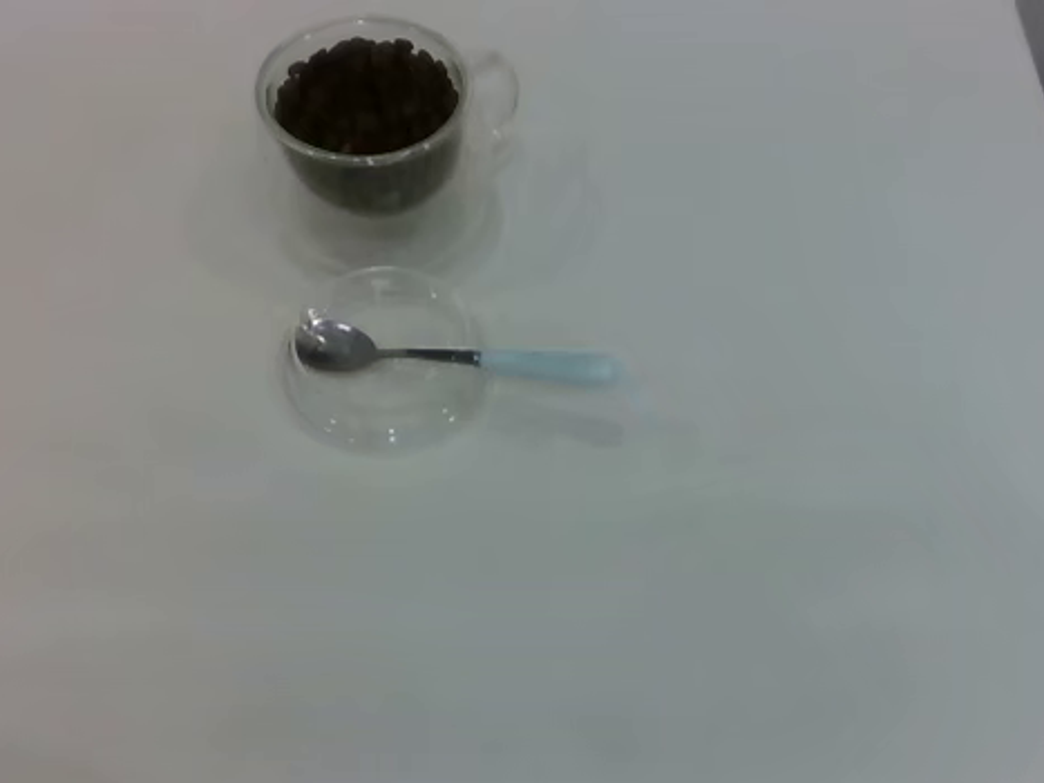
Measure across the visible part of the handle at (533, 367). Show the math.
True size ≈ 5.8 cm
Opposite edges: (481, 366), (617, 369)
Size in the image = sqrt((617 - 481)^2 + (369 - 366)^2) = 136 px
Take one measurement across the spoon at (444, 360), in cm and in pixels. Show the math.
True size ≈ 13.6 cm
Opposite edges: (293, 342), (614, 381)
Size in the image = sqrt((614 - 293)^2 + (381 - 342)^2) = 323 px
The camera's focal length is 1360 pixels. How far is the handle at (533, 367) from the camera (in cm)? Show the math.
Distance from the camera = focal length * true size / size in the image = 1360 * 5.8 / 136 = 58.0 cm
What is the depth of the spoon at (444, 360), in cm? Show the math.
Distance from the camera = focal length * true size / size in the image = 1360 * 13.6 / 323 = 57.3 cm
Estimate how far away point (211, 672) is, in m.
0.50
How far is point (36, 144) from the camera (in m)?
0.63
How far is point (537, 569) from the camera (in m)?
0.53
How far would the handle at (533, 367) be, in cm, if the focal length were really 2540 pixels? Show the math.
Distance from the camera = focal length * true size / size in the image = 2540 * 5.8 / 136 = 108.3 cm
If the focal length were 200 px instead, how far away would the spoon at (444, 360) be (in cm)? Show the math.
Distance from the camera = focal length * true size / size in the image = 200 * 13.6 / 323 = 8.4 cm
